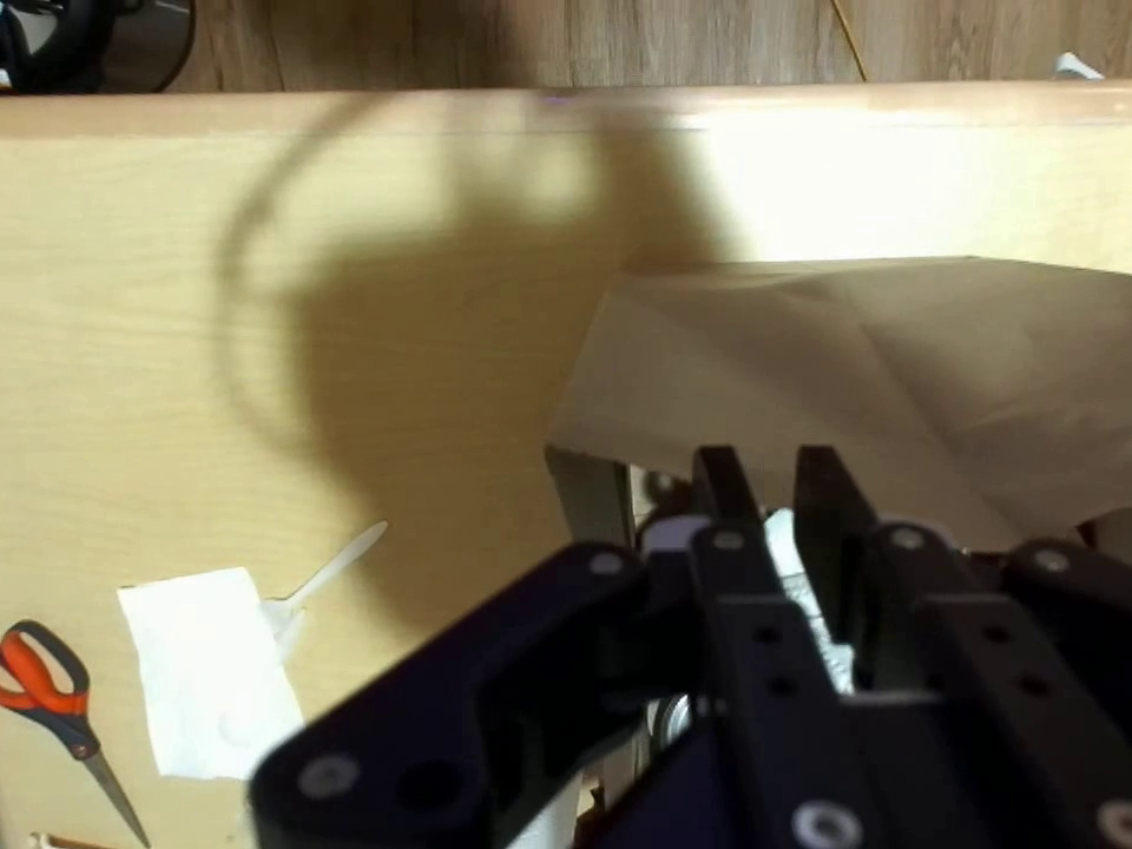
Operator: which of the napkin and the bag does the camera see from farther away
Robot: The napkin.
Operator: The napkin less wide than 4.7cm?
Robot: No.
